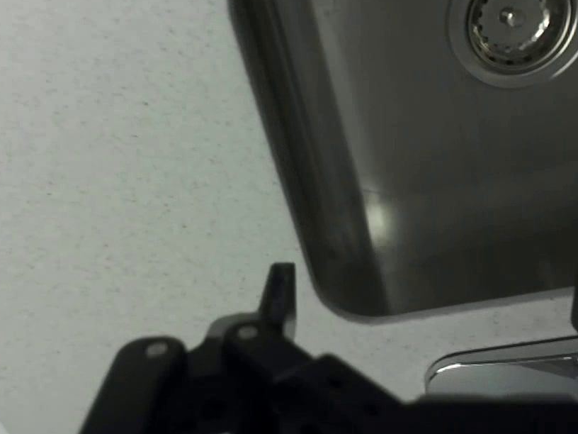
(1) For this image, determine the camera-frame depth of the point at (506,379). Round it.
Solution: approximately 0.37 m
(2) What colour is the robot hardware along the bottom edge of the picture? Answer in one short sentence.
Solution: The robot hardware is black.
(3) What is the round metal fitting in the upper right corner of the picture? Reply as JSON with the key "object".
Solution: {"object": "drain"}
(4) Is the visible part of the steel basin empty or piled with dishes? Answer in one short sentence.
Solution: The visible part of the basin is empty.
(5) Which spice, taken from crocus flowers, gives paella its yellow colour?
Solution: Saffron
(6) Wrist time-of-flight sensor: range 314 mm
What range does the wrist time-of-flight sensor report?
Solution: 314 mm
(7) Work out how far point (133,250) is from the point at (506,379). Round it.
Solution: approximately 0.28 m
